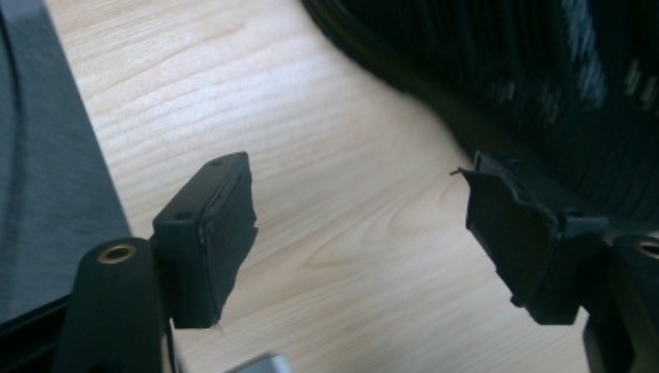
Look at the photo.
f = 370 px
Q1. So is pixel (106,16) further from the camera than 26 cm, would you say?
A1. nope

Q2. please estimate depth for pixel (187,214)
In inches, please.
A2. 2.9

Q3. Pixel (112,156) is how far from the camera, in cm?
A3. 18.4

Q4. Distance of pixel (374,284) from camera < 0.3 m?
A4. yep

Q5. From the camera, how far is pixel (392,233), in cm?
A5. 19.3

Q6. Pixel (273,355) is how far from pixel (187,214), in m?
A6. 0.129

